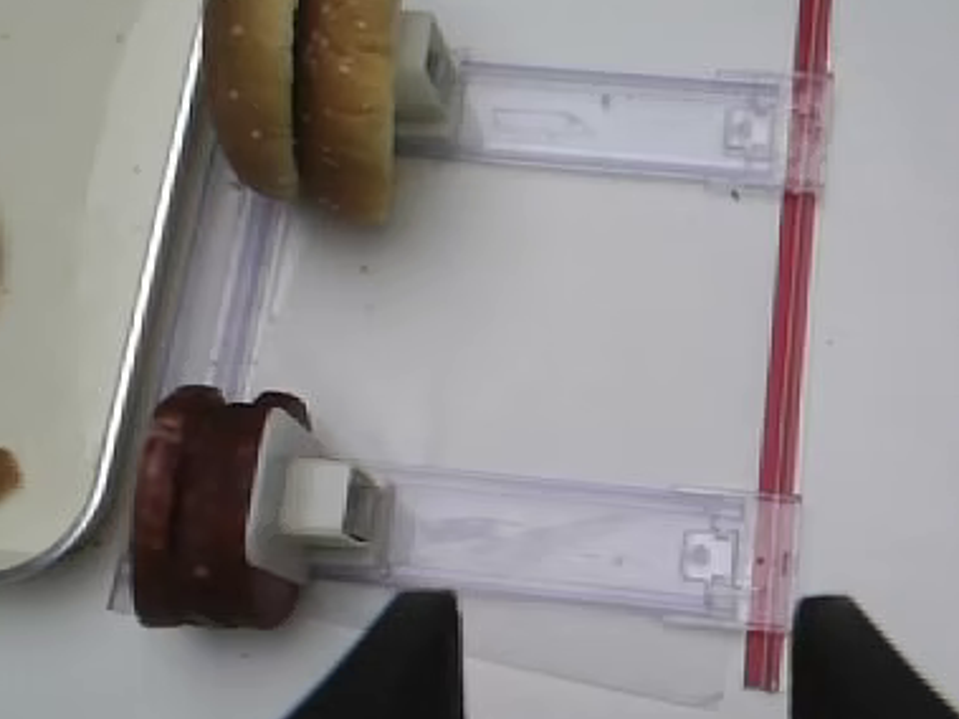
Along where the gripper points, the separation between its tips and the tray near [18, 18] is 31 cm.
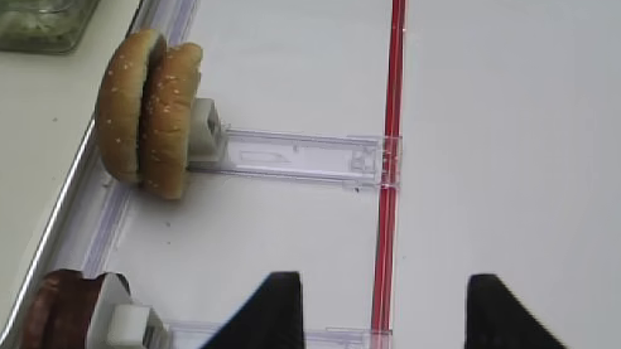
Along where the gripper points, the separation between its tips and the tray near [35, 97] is 30 cm.
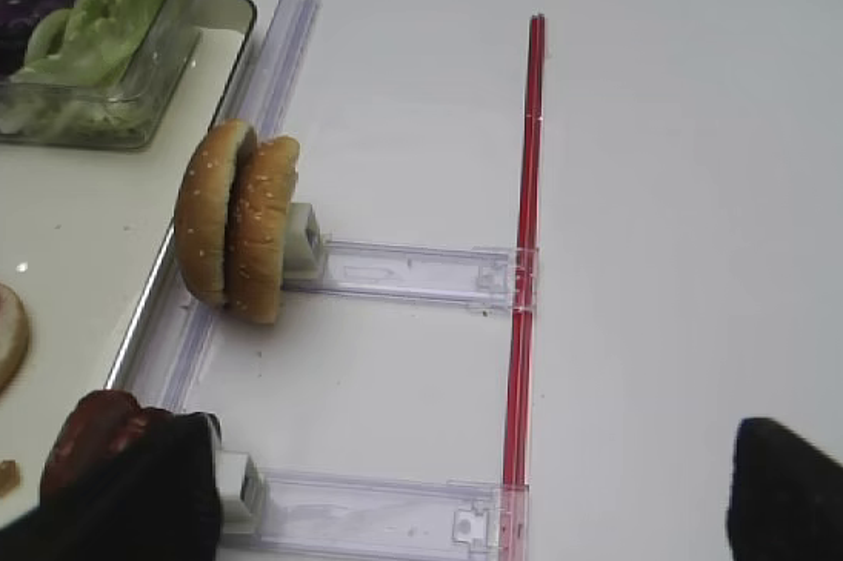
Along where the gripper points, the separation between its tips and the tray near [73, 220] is 30 cm.
